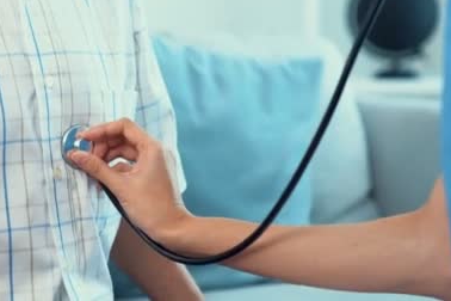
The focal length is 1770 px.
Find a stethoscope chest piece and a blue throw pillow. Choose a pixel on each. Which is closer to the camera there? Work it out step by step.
Stethoscope chest piece: at (74, 142), depth ≈ 204.5 cm
Blue throw pillow: at (239, 139), depth ≈ 282.9 cm
Comparison: 204.5 < 282.9
Answer: stethoscope chest piece
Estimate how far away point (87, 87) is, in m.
2.096
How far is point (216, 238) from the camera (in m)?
1.998
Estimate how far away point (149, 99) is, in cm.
224.2
